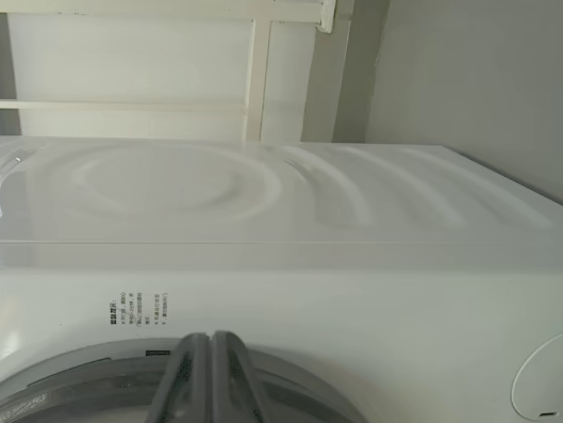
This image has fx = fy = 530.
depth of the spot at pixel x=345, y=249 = 0.415 metres
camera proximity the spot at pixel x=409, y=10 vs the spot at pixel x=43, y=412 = the spot at pixel x=43, y=412
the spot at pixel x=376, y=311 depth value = 0.405 metres
